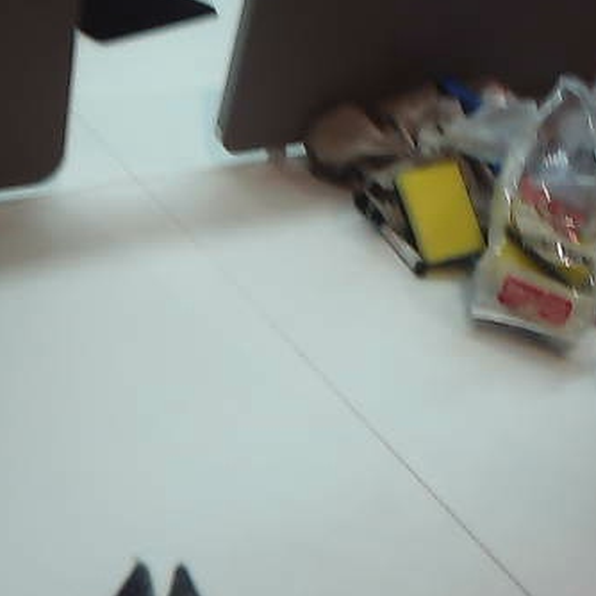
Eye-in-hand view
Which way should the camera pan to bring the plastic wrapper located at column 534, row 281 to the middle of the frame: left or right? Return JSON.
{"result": "right"}
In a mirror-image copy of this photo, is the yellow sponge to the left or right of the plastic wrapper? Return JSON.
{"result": "right"}
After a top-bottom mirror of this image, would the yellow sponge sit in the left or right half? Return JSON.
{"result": "right"}
